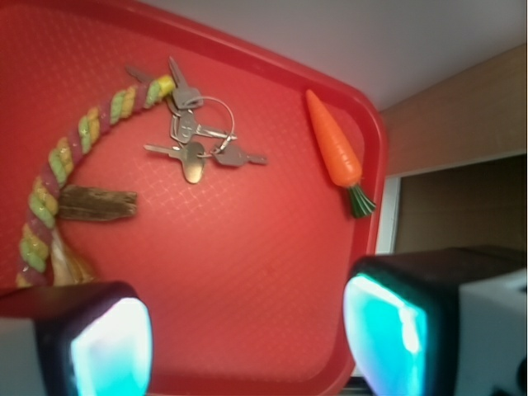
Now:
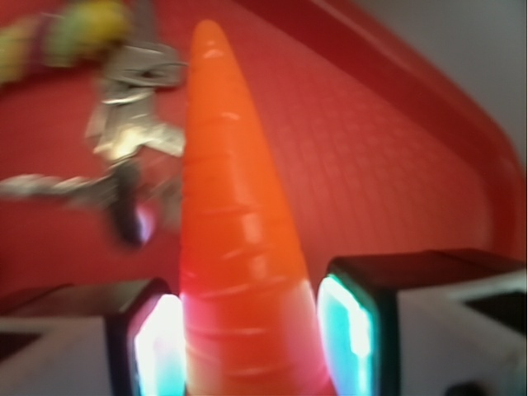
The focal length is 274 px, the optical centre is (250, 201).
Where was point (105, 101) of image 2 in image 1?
[167, 118]
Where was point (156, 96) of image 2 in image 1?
[187, 111]
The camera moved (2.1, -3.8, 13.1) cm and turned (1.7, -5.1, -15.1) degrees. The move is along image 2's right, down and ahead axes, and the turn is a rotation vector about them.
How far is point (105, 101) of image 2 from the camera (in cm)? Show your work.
Match in image 1: (167, 118)
Lens distortion: too large to triangulate
Depth ~ 9.1 cm
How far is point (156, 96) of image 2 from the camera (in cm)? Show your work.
Match in image 1: (187, 111)
Lens distortion: small
With the camera's turn undone = (187, 111) rotated by (-1.7, 5.1, 15.1) degrees = (236, 111)
Disparity in x = 236 - 156 = 80 px
Pixels from centre = 236 - 250 = -14 px
Depth = (focal length * move right - pixels from centre * move ahead) / disparity = (274 * 2.1 - (-14) * 13.1) / 80 = (575.4 - (-183.4)) / 80 = 758.8 / 80 = 9.5 cm
